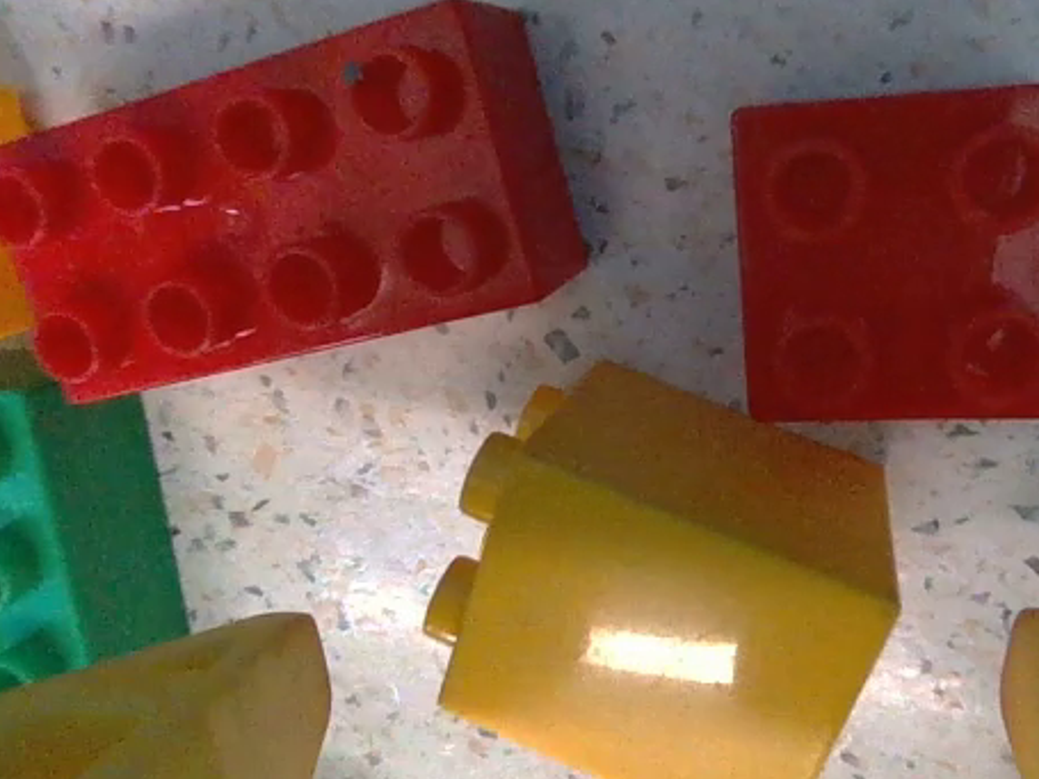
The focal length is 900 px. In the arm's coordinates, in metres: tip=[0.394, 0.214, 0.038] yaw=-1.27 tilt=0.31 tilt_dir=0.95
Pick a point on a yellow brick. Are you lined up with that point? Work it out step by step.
Yellow brick: pixel (667, 615)
Spot straight below the gripper: (662, 658)
Error right in the picture ≈ 0.002 m
Error up in the picture ≈ 0.009 m
Picture right, in the arm's axes = (cos(yaw), sin(yaw)) = (cos(-1.27), sin(-1.27)) = (0.296, -0.955)
Picture up, in the arm's axes = (-sin(yaw), cos(yaw)) = (0.955, 0.296)
Move = error right × picture right + error up × picture up = 0.002 × (0.296, -0.955) + 0.009 × (0.955, 0.296) = (0.009, 0.001) m
New position = tip + move = (0.394, 0.214) + (0.009, 0.001) = (0.403, 0.215) m
Length of the move = √(0.009² + 0.001²) = 0.009 m
Lined up (within 0.02 m)? 0.009 < 0.02, so yes
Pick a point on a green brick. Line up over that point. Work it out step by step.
Green brick: pixel (19, 535)
Spot straight below the gripper: (662, 658)
Error right in the picture ≈ -0.087 m
Error up in the picture ≈ 0.004 m
Picture right, in the arm's axes = (cos(yaw), sin(yaw)) = (cos(-1.27), sin(-1.27)) = (0.296, -0.955)
Picture up, in the arm's axes = (-sin(yaw), cos(yaw)) = (0.955, 0.296)
Move = error right × picture right + error up × picture up = -0.087 × (0.296, -0.955) + 0.004 × (0.955, 0.296) = (-0.022, 0.084) m
New position = tip + move = (0.394, 0.214) + (-0.022, 0.084) = (0.372, 0.298) m
Length of the move = √((-0.022)² + 0.084²) = 0.087 m
Lined up before the move (within 0.02 m)? 0.087 ≥ 0.02, so no
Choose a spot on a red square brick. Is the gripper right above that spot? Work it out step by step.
Red square brick: pixel (914, 254)
Spot straight below the gripper: (662, 658)
Error right in the picture ≈ 0.023 m
Error up in the picture ≈ 0.042 m
Picture right, in the arm's axes = (cos(yaw), sin(yaw)) = (cos(-1.27), sin(-1.27)) = (0.296, -0.955)
Picture up, in the arm's axes = (-sin(yaw), cos(yaw)) = (0.955, 0.296)
Move = error right × picture right + error up × picture up = 0.023 × (0.296, -0.955) + 0.042 × (0.955, 0.296) = (0.047, -0.010) m
New position = tip + move = (0.394, 0.214) + (0.047, -0.010) = (0.441, 0.204) m
Length of the move = √(0.047² + (-0.010)²) = 0.048 m
Lined up (within 0.02 m)? 0.048 ≥ 0.02, so no
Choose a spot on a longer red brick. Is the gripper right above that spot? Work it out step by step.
Longer red brick: pixel (282, 190)
Spot straight below the gripper: (662, 658)
Error right in the picture ≈ -0.042 m
Error up in the picture ≈ 0.048 m
Picture right, in the arm's axes = (cos(yaw), sin(yaw)) = (cos(-1.27), sin(-1.27)) = (0.296, -0.955)
Picture up, in the arm's axes = (-sin(yaw), cos(yaw)) = (0.955, 0.296)
Move = error right × picture right + error up × picture up = -0.042 × (0.296, -0.955) + 0.048 × (0.955, 0.296) = (0.033, 0.054) m
New position = tip + move = (0.394, 0.214) + (0.033, 0.054) = (0.427, 0.268) m
Length of the move = √(0.033² + 0.054²) = 0.063 m
Lined up (within 0.02 m)? 0.063 ≥ 0.02, so no
